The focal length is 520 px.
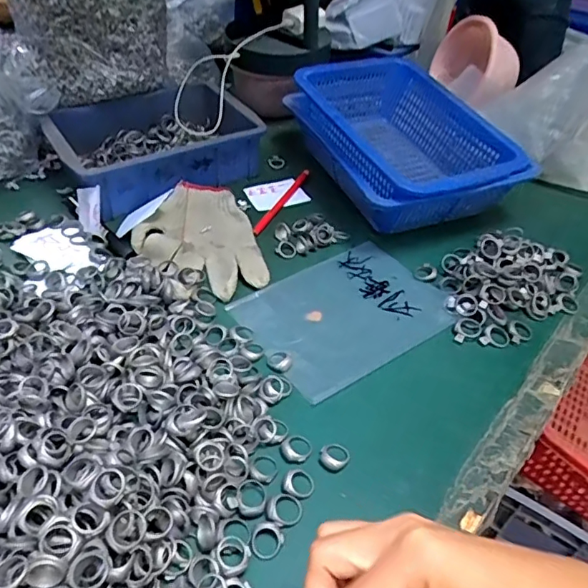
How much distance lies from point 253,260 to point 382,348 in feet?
0.569

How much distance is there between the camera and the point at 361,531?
250 mm

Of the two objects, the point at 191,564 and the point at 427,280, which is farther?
the point at 427,280

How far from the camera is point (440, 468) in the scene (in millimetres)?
405

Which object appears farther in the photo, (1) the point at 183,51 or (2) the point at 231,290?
(1) the point at 183,51

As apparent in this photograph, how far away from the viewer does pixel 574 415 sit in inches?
40.49

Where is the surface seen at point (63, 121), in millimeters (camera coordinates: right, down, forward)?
(-309, -230, 697)

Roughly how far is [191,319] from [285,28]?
59.0cm

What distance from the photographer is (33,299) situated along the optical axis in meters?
0.503

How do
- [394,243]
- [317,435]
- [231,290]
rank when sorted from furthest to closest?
[394,243] → [231,290] → [317,435]

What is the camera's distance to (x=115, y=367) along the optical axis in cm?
44.1

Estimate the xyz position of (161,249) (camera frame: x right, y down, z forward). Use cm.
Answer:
(-14.2, -4.8, 55.8)

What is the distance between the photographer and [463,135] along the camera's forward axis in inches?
27.41

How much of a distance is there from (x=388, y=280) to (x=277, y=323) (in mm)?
140

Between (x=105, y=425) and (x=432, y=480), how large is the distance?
250 mm

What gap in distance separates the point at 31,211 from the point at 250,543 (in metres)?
0.482

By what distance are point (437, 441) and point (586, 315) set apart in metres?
0.235

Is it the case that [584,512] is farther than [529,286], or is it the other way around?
[584,512]

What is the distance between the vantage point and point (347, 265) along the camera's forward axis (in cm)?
58.3

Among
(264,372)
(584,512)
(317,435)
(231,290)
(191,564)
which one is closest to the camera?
(191,564)

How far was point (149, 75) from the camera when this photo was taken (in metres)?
0.728

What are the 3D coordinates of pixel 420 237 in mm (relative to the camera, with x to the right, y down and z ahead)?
(150, -67, 620)

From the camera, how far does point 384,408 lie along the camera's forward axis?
44.0 centimetres
